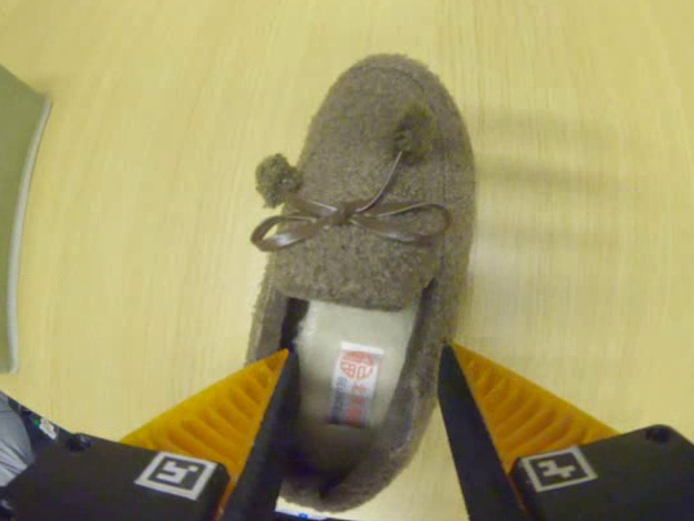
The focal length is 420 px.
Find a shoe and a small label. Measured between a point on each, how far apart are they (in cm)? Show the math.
Shoe: at (364, 241), depth: about 14.8 cm
Small label: at (179, 474), depth: about 6.4 cm
Gap in the image plane: about 6.3 cm
Depth gap = 14.8 - 6.4 = 8.4 cm
Total distance = sqrt(gap in the image plane^2 + depth gap^2) = sqrt(6.3^2 + 8.4^2) = 10.5 cm
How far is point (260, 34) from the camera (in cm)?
28.6
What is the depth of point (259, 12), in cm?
29.4
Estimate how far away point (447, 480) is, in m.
0.187
